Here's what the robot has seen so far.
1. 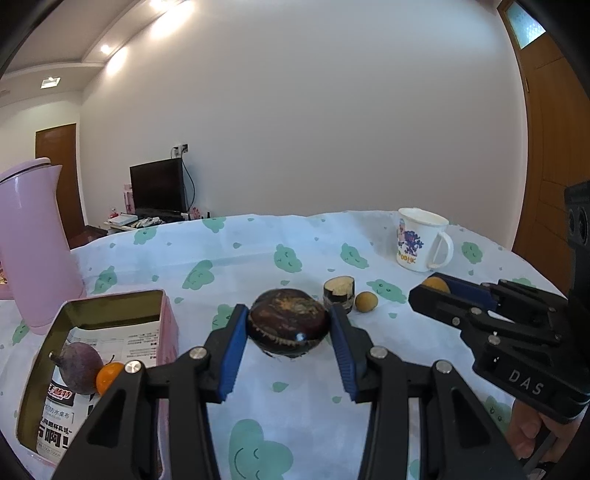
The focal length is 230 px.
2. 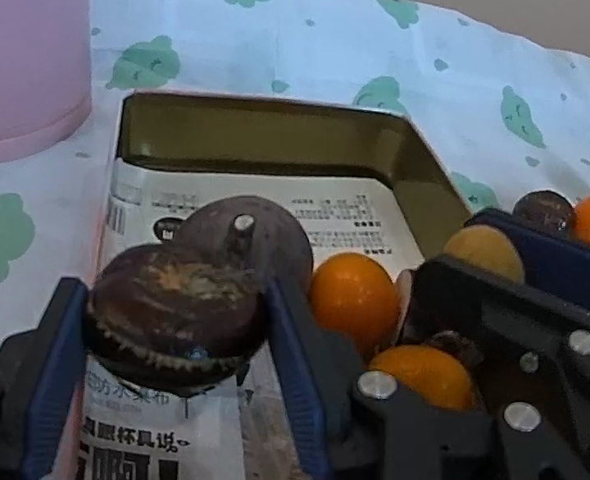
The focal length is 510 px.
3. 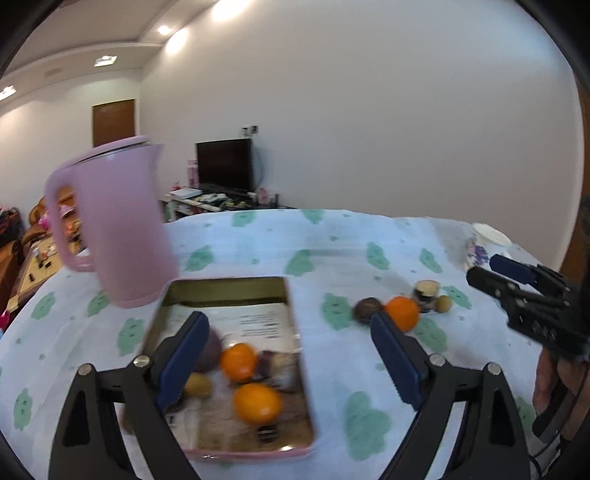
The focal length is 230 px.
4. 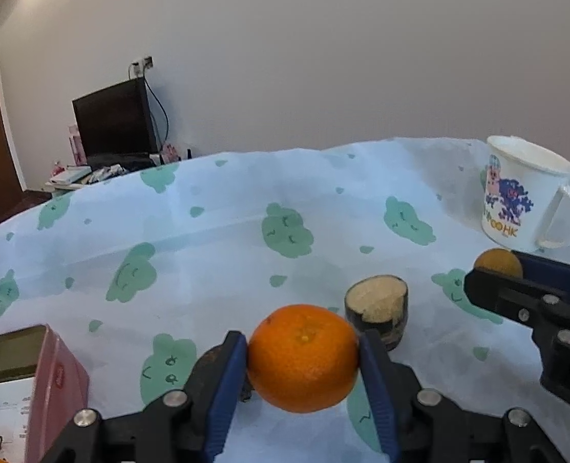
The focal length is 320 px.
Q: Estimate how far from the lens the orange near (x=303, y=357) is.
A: Estimated at 10.4 cm.
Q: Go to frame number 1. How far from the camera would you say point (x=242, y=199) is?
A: It's about 153.2 cm away.
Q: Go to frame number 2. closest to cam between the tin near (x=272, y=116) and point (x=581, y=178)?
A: Pretty sure it's the tin near (x=272, y=116).
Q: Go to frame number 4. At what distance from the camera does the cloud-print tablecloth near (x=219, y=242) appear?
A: That's 28.1 cm.
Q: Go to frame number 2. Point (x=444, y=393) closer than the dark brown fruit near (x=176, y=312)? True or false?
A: false
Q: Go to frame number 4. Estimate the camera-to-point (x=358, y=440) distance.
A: Point (x=358, y=440) sits about 12.7 cm away.
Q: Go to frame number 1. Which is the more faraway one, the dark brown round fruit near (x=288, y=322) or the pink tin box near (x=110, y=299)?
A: The more distant is the pink tin box.
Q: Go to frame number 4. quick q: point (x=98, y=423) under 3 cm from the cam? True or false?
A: false
